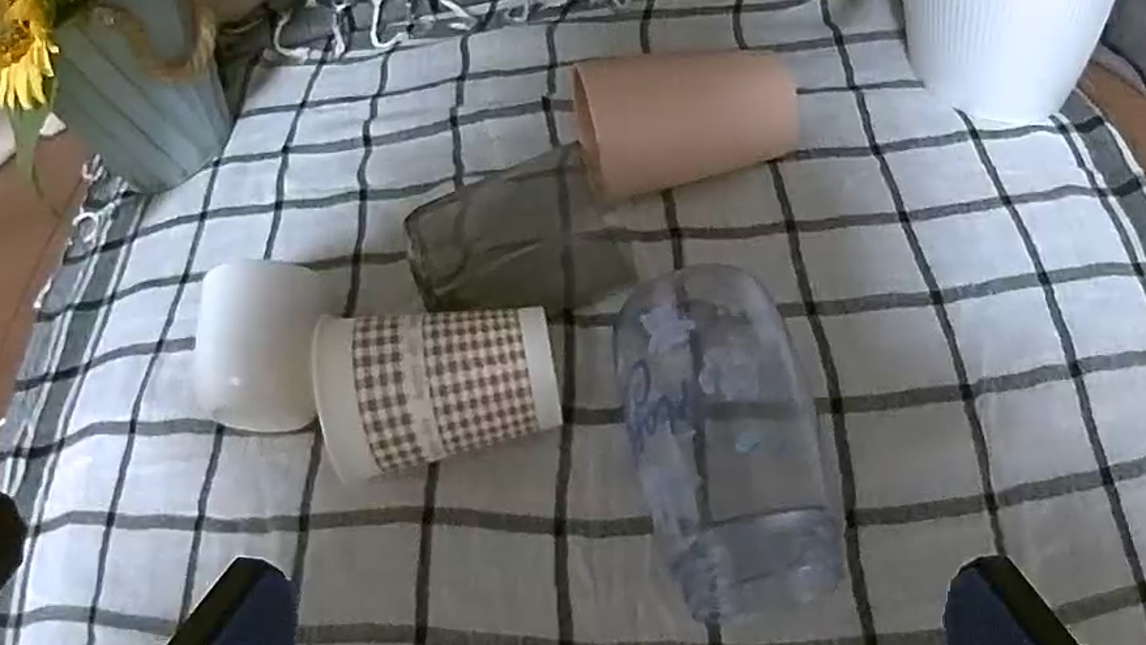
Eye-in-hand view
| nearer the camera, the checked paper cup seen at (407,388) or the tan cup seen at (661,123) | checked paper cup |
| the checked paper cup seen at (407,388) breadth (mm) | 57 |
| the tan cup seen at (661,123) est. width (mm) | 64 |
| depth to the sunflower vase seen at (139,88) (mm) | 422 |
| the checked paper cup seen at (407,388) max extent (mm) | 93 |
| camera-to-white cup seen at (263,312) distance (mm) | 325 |
